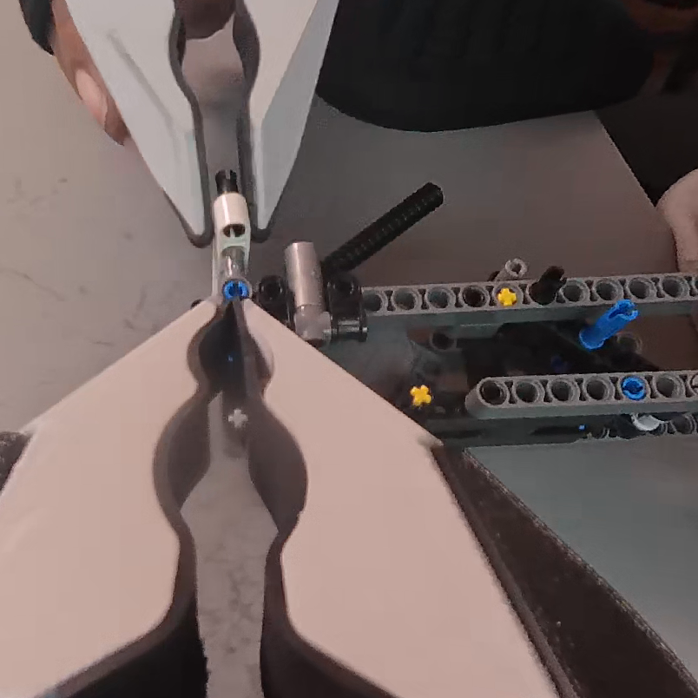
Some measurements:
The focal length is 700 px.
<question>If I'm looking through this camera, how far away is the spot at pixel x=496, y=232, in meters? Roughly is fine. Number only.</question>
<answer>0.29</answer>
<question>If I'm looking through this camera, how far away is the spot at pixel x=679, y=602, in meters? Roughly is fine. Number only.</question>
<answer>0.21</answer>
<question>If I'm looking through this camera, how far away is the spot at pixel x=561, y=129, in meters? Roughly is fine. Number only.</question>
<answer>0.34</answer>
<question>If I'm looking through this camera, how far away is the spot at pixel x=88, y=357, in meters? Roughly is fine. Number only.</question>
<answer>0.20</answer>
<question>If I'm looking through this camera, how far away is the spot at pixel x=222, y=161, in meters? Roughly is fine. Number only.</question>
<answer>0.27</answer>
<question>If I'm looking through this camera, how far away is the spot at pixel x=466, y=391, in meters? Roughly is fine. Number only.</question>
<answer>0.17</answer>
